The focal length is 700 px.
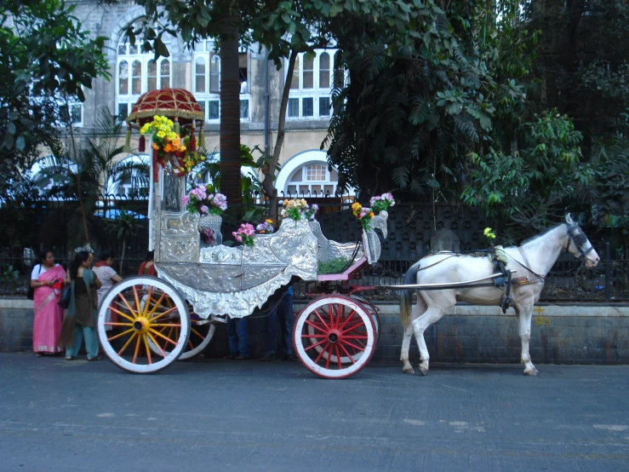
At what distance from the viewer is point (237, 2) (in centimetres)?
1070

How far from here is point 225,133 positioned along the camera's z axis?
37.9 feet

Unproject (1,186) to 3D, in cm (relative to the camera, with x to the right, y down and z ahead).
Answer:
(-556, -88, 1251)

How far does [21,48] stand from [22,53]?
1.09 meters

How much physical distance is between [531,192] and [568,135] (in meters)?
1.22

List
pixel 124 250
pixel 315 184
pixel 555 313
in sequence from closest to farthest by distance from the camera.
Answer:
pixel 555 313 < pixel 124 250 < pixel 315 184

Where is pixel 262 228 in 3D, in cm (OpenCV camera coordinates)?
(-66, -9, 892)

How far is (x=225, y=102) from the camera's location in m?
11.6

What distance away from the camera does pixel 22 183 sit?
1289 cm

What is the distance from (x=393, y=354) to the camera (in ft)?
32.9

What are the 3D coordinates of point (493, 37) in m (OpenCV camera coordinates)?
(3.40, -3.78, 13.39)

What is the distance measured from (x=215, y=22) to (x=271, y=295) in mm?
4288

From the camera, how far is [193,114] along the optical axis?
9.71 m

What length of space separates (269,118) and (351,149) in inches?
370

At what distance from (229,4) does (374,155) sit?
11.9 feet

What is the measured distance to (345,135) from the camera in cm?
1293

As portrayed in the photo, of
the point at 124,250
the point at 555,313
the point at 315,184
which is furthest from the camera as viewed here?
the point at 315,184

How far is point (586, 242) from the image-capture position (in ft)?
28.6

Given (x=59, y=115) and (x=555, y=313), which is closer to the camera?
(x=555, y=313)

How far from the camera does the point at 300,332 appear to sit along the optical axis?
837cm

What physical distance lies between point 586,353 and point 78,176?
8.75 metres

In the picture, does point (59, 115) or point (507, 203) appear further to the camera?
point (59, 115)
